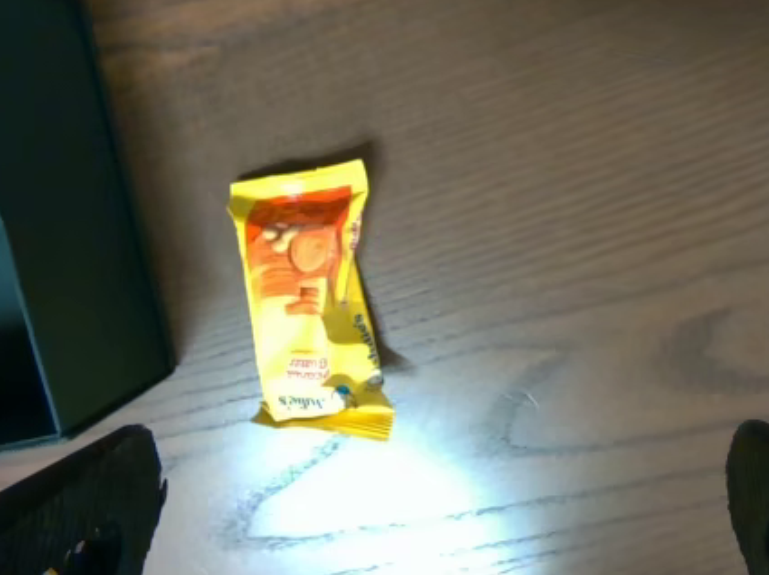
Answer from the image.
Q1. Tell me whether the yellow snack packet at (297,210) is left or right of the end effector. Tell me briefly.
A1. Left, as far as I can tell.

Q2. if the hand moves 10 centimetres straight ahead, does it still fall short of the yellow snack packet
(Y/N)
A2. Y

